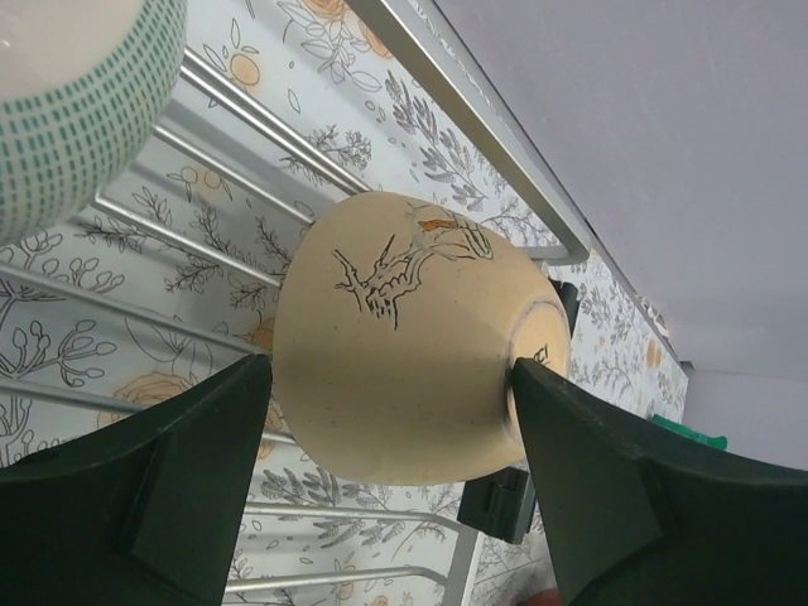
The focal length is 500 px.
In reality, the tan bowl located at (410,308) is 7 centimeters wide.
The distance of the pale mint grid-patterned bowl located at (80,110) from the tan bowl located at (410,308) is about 8 centimeters.
The tan bowl located at (410,308) has a depth from the camera of 13 centimeters.
The pale mint grid-patterned bowl located at (80,110) is at a depth of 8 centimeters.
